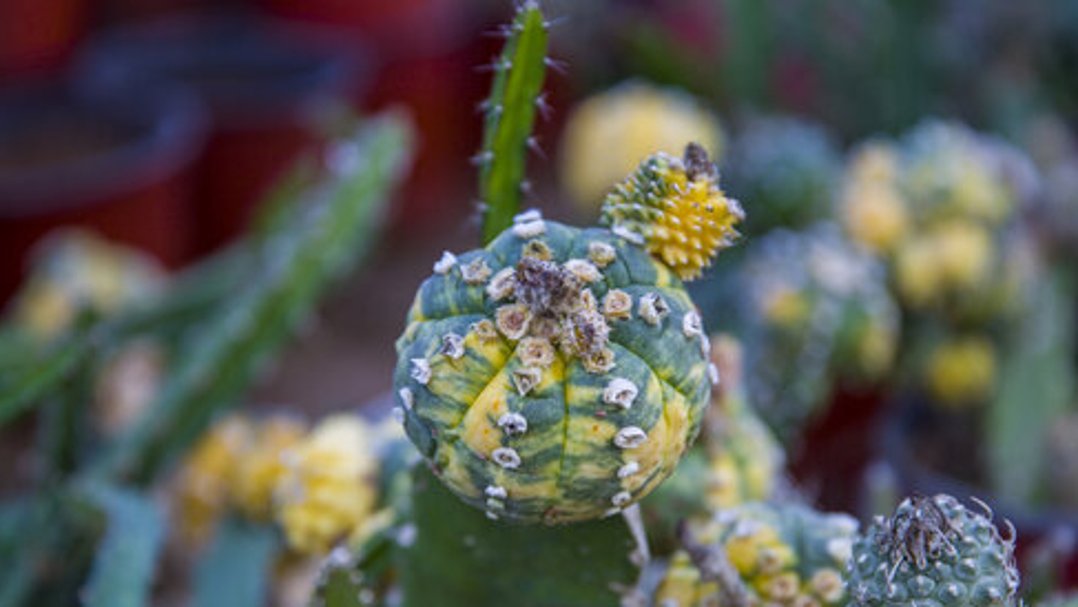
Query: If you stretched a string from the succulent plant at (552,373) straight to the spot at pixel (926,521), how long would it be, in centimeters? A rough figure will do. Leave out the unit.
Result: 6
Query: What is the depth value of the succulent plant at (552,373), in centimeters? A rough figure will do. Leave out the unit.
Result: 34
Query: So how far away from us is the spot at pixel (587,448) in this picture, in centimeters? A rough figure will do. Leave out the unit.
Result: 34
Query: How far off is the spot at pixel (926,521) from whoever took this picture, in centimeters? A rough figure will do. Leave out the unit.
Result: 34
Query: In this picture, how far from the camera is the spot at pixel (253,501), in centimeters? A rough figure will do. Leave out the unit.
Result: 48
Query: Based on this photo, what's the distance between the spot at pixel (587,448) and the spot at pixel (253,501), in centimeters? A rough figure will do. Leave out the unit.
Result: 16
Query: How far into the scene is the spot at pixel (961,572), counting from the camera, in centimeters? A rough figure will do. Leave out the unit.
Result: 34
